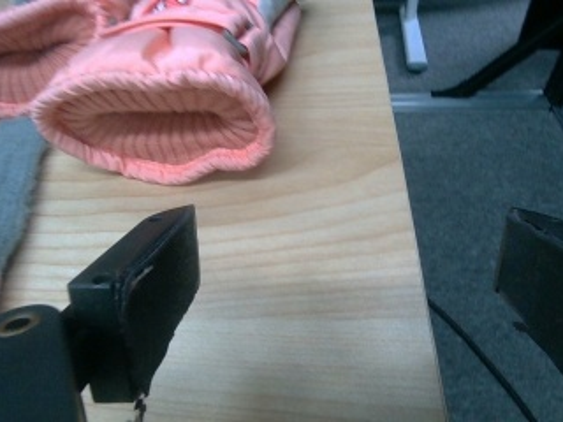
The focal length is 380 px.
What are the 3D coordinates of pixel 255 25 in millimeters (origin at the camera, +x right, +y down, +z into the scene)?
(-12, -87, 179)

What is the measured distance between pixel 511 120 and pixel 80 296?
1297 millimetres

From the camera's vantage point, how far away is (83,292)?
0.208ft

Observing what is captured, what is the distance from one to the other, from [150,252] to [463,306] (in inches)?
31.47

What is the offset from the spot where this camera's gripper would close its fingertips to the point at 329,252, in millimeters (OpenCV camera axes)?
(1, 9, 31)

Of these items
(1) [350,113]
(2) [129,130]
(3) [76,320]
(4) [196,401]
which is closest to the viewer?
(3) [76,320]

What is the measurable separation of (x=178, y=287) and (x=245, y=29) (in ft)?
0.435

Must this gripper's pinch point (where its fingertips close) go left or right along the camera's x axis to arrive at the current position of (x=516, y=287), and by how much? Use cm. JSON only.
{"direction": "right", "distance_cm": 3.6}

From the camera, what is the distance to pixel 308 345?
0.121 meters

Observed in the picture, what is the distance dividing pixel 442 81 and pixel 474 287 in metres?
0.793

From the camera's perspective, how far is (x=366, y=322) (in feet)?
0.405

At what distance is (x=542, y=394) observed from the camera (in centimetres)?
63.3

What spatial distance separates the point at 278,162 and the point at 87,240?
8.7cm

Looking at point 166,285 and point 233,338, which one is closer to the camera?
point 166,285

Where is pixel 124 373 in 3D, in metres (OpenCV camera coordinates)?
(-0.027, 0.028, 0.067)

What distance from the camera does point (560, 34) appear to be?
1.015 m

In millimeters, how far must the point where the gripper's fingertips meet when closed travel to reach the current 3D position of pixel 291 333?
38

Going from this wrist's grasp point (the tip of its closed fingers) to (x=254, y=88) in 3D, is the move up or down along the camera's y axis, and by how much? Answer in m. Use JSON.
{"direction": "up", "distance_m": 0.051}

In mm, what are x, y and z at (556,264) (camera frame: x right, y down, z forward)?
(53, 10, 70)

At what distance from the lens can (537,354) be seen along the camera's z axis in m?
0.675

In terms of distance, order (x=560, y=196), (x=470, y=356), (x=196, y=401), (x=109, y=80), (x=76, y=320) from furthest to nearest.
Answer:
1. (x=560, y=196)
2. (x=470, y=356)
3. (x=109, y=80)
4. (x=196, y=401)
5. (x=76, y=320)

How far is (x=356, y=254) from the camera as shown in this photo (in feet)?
0.463

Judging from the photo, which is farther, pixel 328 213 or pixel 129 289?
pixel 328 213

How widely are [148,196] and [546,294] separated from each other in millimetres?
153

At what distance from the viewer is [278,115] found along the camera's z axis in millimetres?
204

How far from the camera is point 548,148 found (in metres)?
1.011

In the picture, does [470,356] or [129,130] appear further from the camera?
[470,356]
